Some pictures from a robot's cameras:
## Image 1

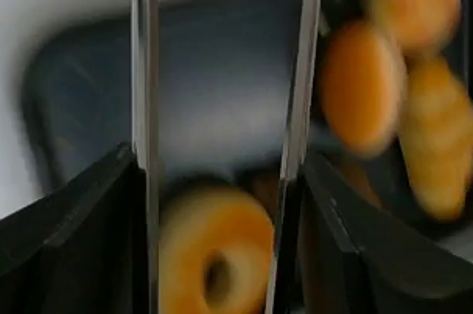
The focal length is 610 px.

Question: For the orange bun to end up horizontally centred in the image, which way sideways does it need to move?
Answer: left

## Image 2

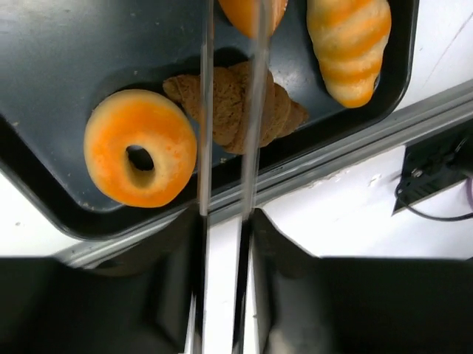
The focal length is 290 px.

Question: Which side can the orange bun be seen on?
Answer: left

